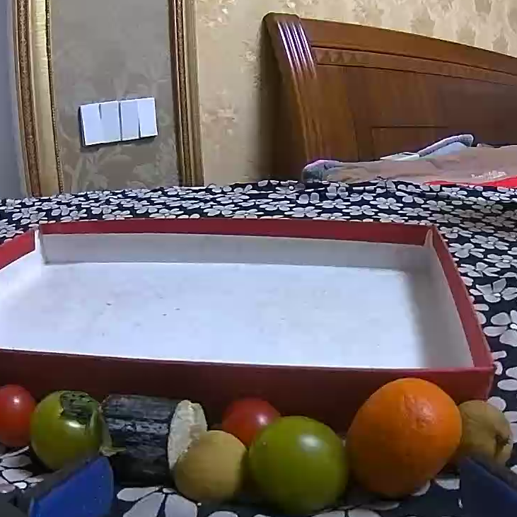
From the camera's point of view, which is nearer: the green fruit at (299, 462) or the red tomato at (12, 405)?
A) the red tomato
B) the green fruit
B)
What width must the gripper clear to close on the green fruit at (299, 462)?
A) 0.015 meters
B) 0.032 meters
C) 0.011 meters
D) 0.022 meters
B)
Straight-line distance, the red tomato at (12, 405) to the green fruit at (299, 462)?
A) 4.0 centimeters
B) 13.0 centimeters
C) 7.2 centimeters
B)
